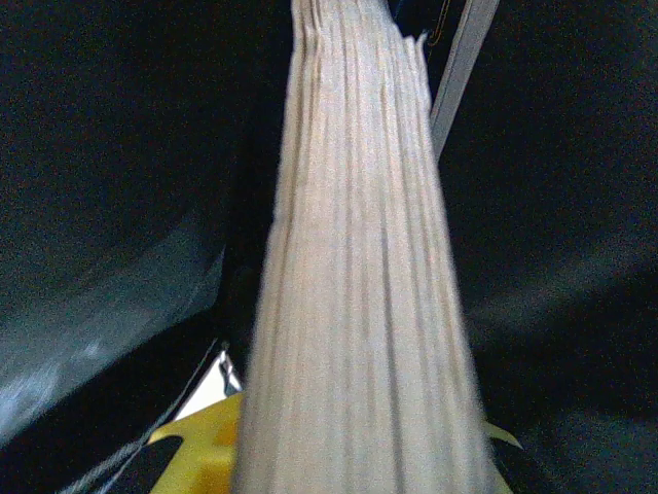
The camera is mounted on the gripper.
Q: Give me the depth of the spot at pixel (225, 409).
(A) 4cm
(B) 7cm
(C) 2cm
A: (B) 7cm
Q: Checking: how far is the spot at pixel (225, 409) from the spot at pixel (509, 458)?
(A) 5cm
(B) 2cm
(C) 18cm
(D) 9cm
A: (A) 5cm
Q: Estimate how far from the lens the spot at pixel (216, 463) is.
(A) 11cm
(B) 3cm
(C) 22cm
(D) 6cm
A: (D) 6cm
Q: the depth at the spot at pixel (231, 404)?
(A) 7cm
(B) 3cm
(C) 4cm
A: (A) 7cm
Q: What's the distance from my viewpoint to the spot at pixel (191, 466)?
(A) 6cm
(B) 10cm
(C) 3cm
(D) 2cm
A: (A) 6cm
